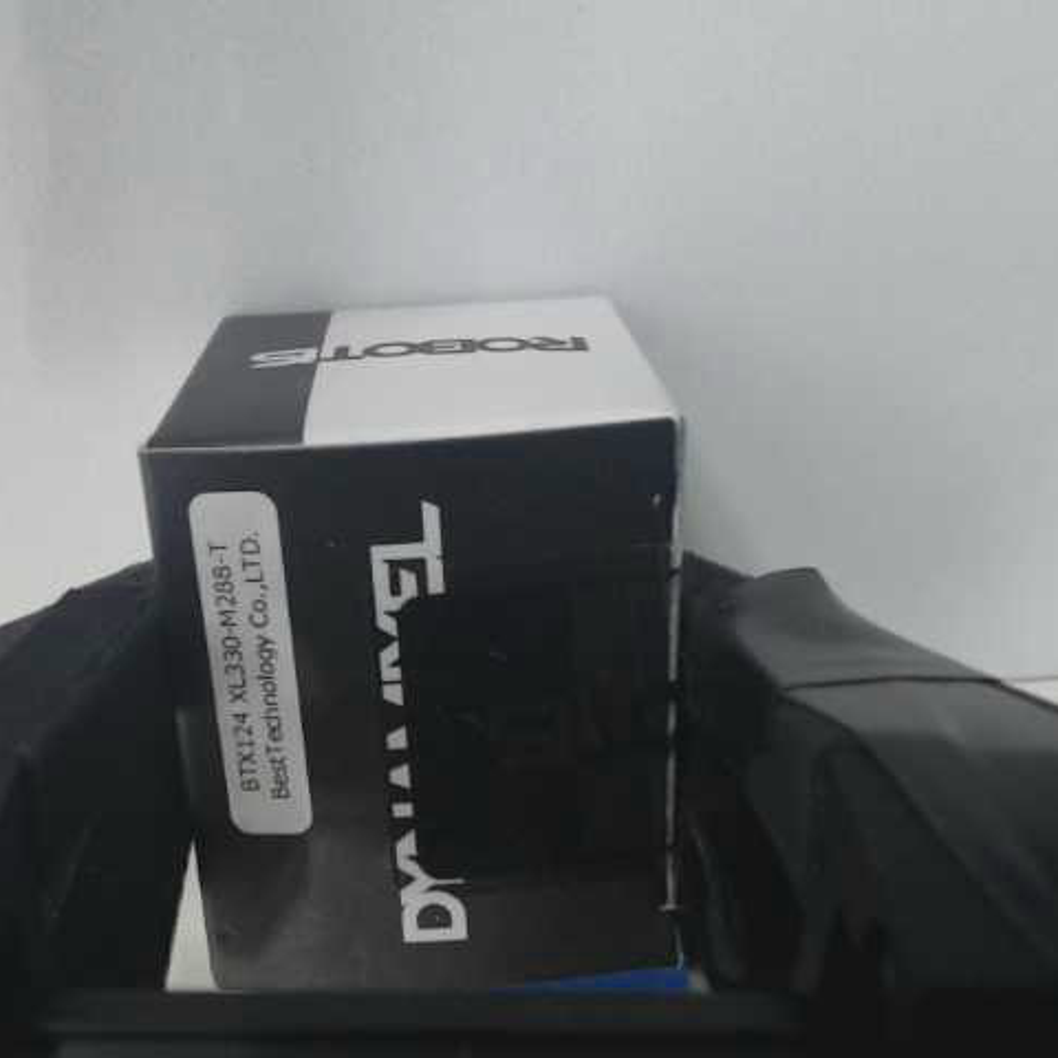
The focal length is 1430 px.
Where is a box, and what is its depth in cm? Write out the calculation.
Location: (415, 505)
Opposite edges: (172, 661), (676, 634)
Apparent size = √((676 − 172)² + (661 − 634)²) = 505 px
Physical size ≈ 4.6 cm
Depth = focal length × physical size ÷ apparent size = 1430 × 4.6 ÷ 505 = 13.0 cm
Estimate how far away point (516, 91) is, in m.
0.165
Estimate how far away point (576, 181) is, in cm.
16.9
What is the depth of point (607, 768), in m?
0.137
